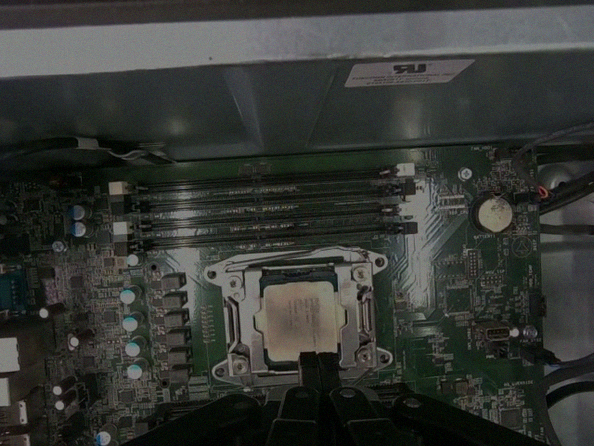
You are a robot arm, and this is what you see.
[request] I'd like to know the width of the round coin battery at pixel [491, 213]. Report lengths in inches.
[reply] 1 inch
